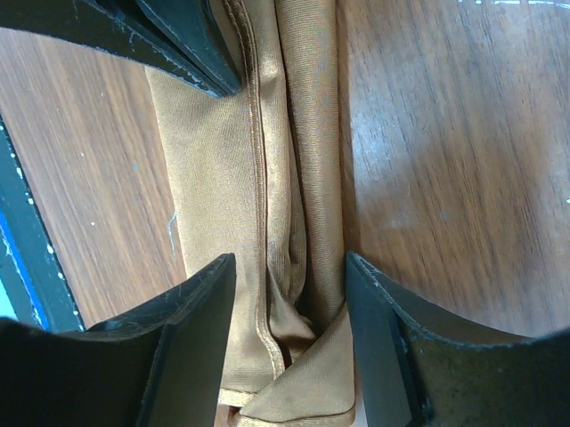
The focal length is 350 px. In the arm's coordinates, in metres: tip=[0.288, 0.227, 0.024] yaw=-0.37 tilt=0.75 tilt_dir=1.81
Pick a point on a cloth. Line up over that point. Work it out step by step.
Cloth: pixel (252, 156)
Going straight down, the gripper lands at: (288, 261)
Gap right in the picture ≈ -0.020 m
Gap up in the picture ≈ 0.043 m
Picture right, in the arm's axes = (cos(yaw), sin(yaw)) = (cos(-0.37), sin(-0.37)) = (0.932, -0.362)
Picture up, in the arm's axes = (-sin(yaw), cos(yaw)) = (0.362, 0.932)
Move = gap right × picture right + gap up × picture up = -0.020 × (0.932, -0.362) + 0.043 × (0.362, 0.932) = (-0.003, 0.047) m
Goal = tip + move = (0.288, 0.227) + (-0.003, 0.047) = (0.285, 0.274) m
Length of the move = √((-0.003)² + 0.047²) = 0.047 m
Lined up before moving (within 0.02 m)? 0.047 ≥ 0.02, so no
